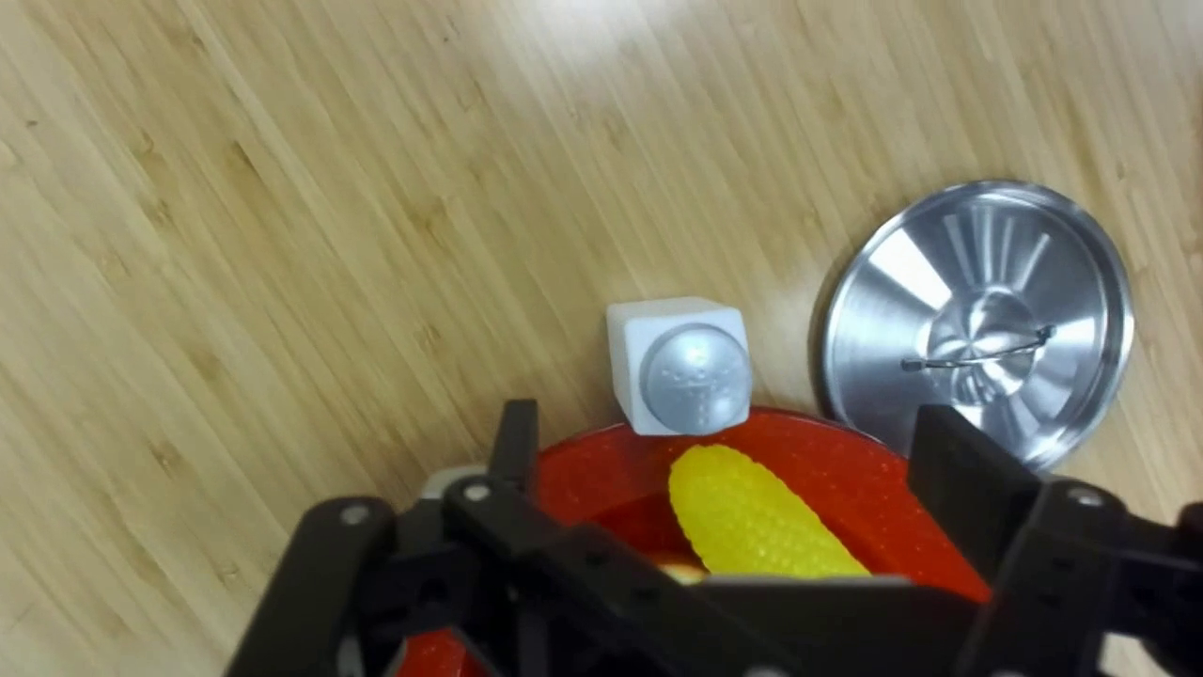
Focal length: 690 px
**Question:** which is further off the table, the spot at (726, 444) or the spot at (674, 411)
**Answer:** spot at (674, 411)

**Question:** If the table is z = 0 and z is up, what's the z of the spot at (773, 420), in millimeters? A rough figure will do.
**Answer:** 19

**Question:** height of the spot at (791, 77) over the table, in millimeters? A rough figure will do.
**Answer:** 0

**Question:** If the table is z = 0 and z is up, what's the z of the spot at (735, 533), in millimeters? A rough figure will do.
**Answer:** 46

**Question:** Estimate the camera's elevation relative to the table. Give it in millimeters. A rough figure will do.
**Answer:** 246

